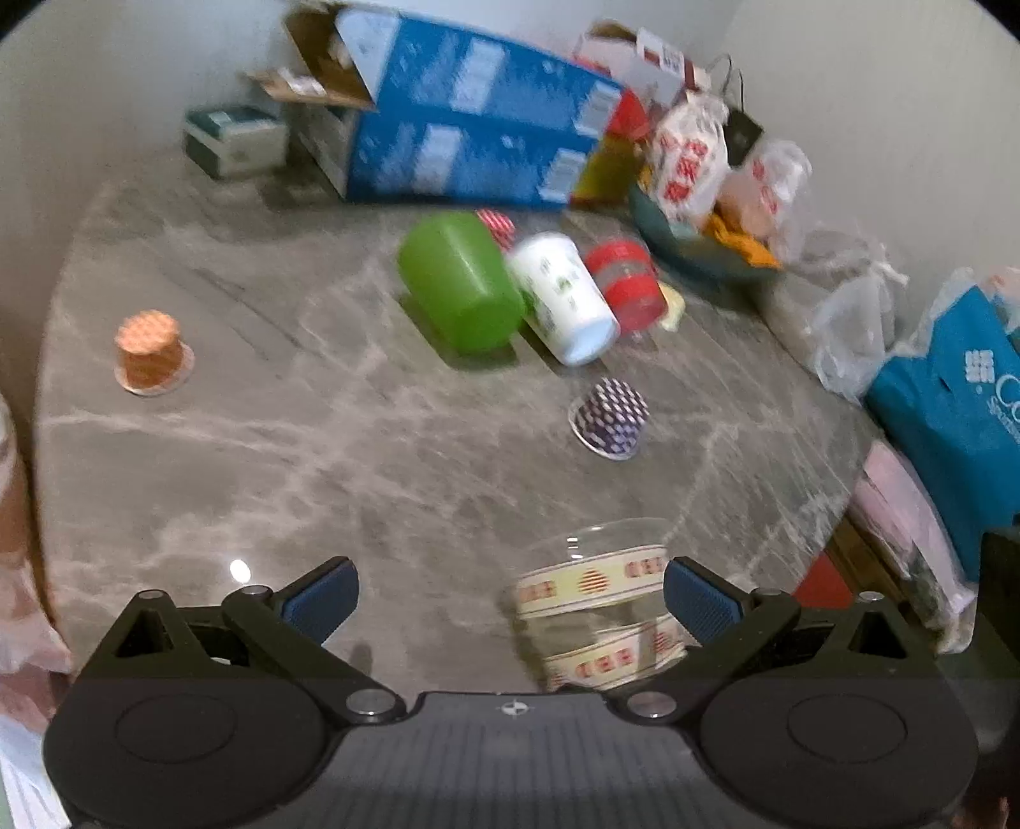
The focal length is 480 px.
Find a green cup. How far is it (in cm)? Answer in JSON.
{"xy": [454, 275], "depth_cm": 28.2}
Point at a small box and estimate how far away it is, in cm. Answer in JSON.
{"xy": [228, 142], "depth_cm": 35.3}
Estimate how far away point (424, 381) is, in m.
0.288
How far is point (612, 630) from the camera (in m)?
0.160
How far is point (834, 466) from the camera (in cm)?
41.2
